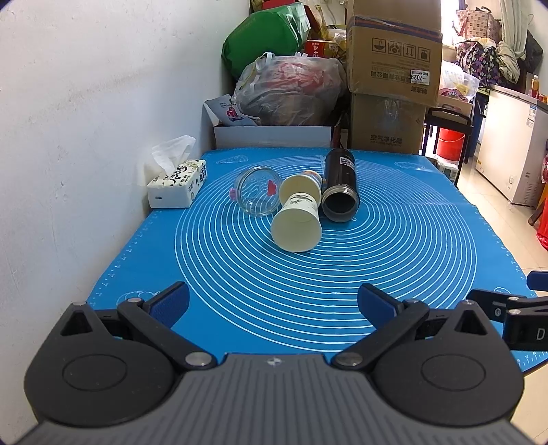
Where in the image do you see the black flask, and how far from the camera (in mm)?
(339,186), 396 mm

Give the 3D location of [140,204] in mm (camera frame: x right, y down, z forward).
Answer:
(-268, -38, 459)

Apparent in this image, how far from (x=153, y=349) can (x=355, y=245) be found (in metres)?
0.348

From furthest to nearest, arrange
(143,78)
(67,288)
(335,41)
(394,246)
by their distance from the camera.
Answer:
(335,41), (143,78), (394,246), (67,288)

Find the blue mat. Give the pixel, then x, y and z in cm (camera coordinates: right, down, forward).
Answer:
(393, 266), at (16.7, 6.0, 32.9)

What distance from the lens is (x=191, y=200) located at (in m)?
0.485

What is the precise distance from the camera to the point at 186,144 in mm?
504

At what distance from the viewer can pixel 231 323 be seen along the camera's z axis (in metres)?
0.269

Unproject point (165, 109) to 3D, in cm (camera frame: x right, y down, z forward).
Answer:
(-25.4, -26.4, 51.1)

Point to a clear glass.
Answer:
(255, 192)

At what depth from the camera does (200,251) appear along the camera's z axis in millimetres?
373

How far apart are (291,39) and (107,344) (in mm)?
936

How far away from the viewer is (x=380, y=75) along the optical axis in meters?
0.571

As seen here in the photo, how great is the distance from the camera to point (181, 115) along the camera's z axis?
0.591 metres

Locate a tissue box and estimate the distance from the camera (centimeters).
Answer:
(178, 185), 45.4 centimeters

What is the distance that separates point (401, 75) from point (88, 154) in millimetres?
742

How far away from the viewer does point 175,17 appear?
448 mm

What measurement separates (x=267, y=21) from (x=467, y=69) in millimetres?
2062

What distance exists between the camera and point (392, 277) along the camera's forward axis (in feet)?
1.028

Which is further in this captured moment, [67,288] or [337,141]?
[337,141]

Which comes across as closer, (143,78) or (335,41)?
(143,78)
